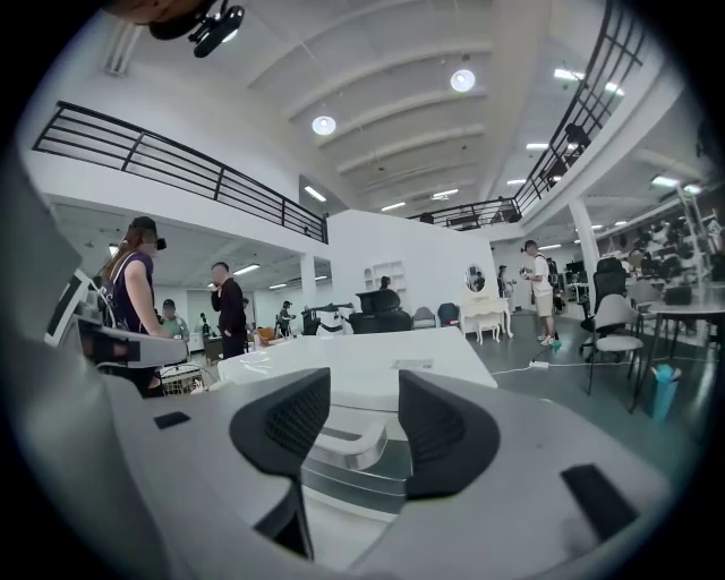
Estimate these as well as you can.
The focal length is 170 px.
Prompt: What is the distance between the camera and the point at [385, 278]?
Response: Close to 340cm.

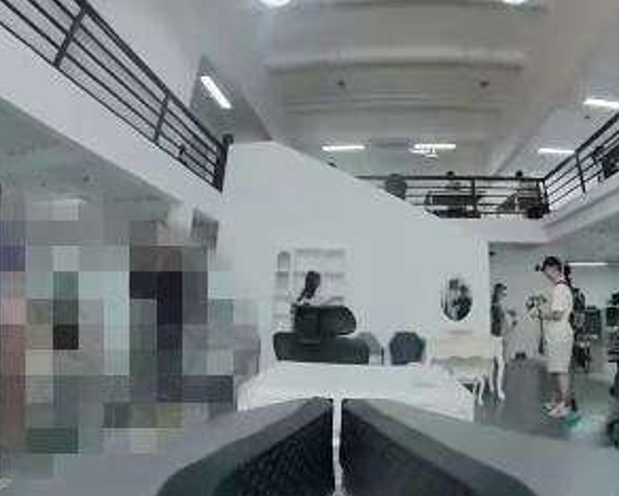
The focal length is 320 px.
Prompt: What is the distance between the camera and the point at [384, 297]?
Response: Close to 426cm.

